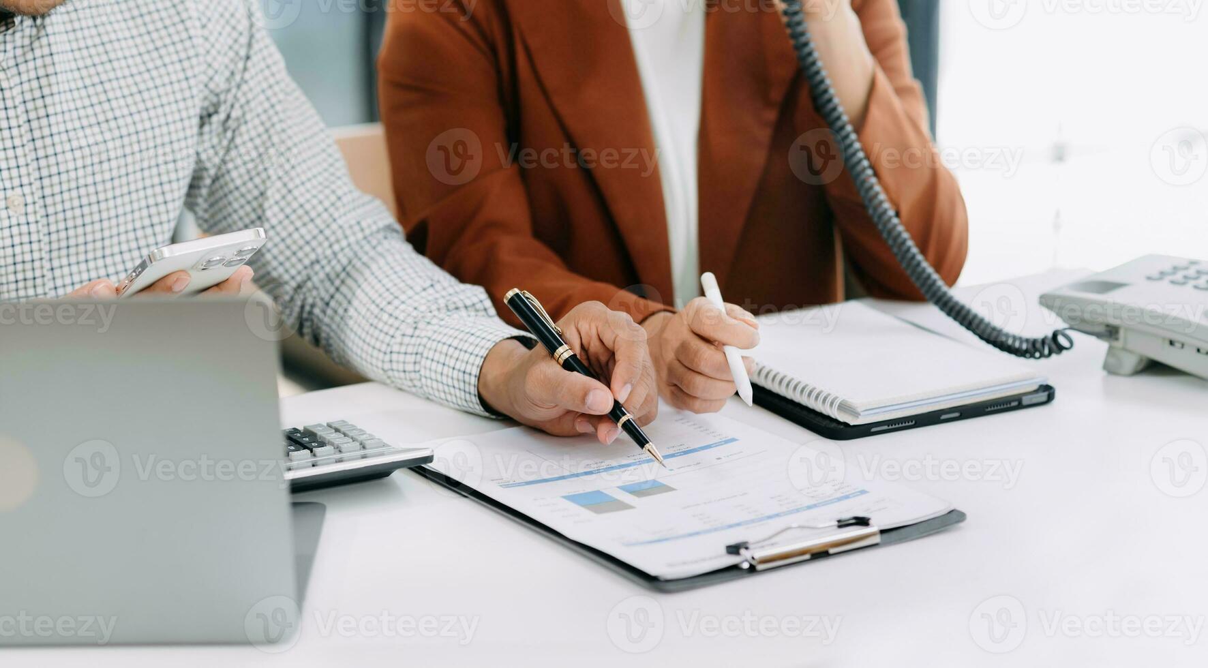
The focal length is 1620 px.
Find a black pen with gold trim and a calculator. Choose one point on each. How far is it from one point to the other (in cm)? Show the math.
Black pen with gold trim: pixel (572, 360), depth ~ 99.0 cm
Calculator: pixel (342, 455), depth ~ 92.3 cm
Difference in the image plane ~ 14.0 cm
Depth difference = 99.0 - 92.3 = 6.7 cm
Distance = sqrt(difference in the image plane**2 + depth difference**2) = sqrt(14.0**2 + 6.7**2) = 15.5 cm
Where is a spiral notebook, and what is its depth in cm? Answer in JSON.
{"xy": [879, 365], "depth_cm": 109.5}
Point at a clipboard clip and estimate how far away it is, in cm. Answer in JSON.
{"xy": [810, 545], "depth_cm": 83.6}
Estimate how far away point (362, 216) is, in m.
1.26
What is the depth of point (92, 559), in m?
0.77
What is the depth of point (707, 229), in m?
1.43
